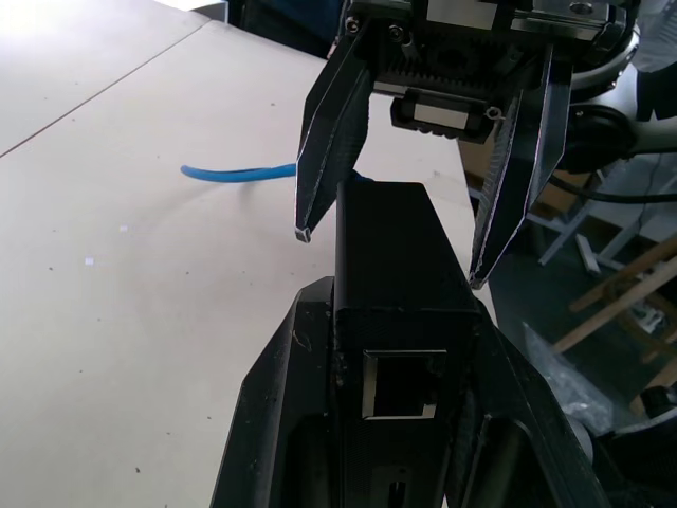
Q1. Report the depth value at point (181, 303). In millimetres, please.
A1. 253 mm

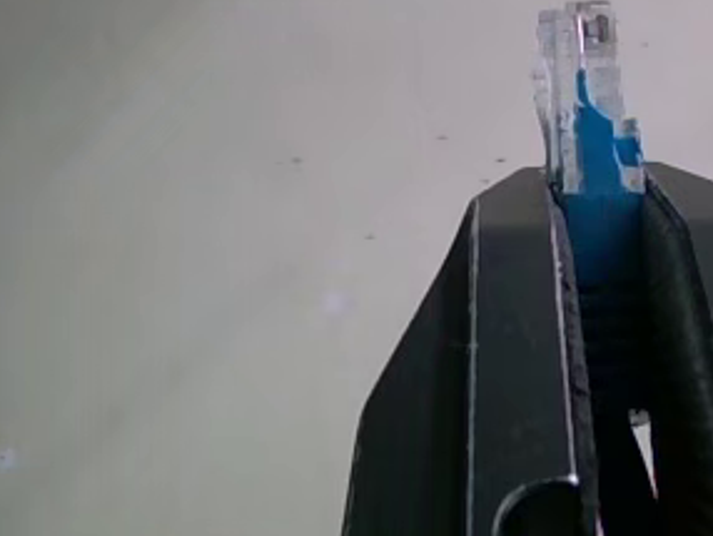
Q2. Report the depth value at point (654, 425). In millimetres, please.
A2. 77 mm

